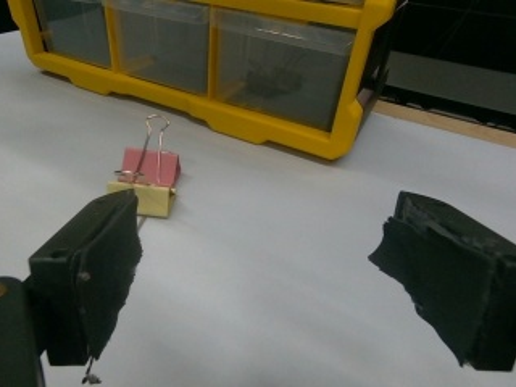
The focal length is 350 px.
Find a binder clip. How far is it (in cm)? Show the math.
Pixel: (149, 173)
Edge pixels: (125, 151), (176, 178)
Apparent span = sqrt((176 - 125)^2 + (178 - 151)^2) = 58 px
Actual span: about 4.5 cm
Distance = focal length * actual span / apparent span = 350 * 4.5 / 58 = 27.2 cm
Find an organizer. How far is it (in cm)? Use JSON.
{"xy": [268, 66], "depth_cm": 29.0}
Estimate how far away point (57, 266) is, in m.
0.065
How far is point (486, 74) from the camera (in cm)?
132.8
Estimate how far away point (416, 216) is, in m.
0.082
